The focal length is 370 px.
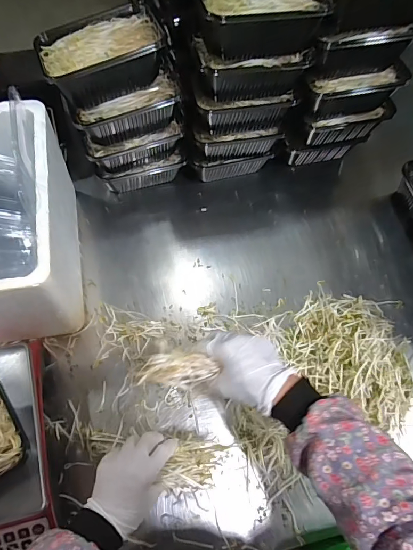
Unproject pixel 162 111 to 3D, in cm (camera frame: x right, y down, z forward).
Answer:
(-7.4, -26.0, 62.0)

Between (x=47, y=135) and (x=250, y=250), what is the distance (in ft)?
1.302

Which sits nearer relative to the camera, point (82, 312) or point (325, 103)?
point (82, 312)

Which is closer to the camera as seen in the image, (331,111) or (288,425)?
(288,425)

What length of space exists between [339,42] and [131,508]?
2.331ft

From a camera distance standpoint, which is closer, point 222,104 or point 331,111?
point 222,104

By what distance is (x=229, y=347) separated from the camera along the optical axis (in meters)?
0.437

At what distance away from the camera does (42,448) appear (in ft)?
1.454

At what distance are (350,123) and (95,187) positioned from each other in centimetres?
50.4

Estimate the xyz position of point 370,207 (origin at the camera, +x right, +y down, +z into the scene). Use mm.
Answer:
(344, -137, 827)

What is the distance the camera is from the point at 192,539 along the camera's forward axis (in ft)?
1.625

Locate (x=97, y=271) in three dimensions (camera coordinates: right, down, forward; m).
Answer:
(-0.204, -0.005, 0.676)

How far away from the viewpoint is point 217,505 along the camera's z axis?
20.22 inches

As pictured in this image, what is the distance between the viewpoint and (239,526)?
508 millimetres

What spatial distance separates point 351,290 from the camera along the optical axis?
703 mm

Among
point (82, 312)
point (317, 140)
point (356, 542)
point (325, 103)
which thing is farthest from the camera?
point (317, 140)

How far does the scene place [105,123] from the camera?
0.593 metres

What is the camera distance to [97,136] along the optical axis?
60.6 cm

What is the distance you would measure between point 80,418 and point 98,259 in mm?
292

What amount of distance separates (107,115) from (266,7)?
0.260 meters

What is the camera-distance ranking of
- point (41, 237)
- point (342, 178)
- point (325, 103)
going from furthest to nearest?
point (342, 178), point (325, 103), point (41, 237)

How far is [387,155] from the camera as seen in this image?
34.69 inches

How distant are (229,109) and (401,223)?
421 mm
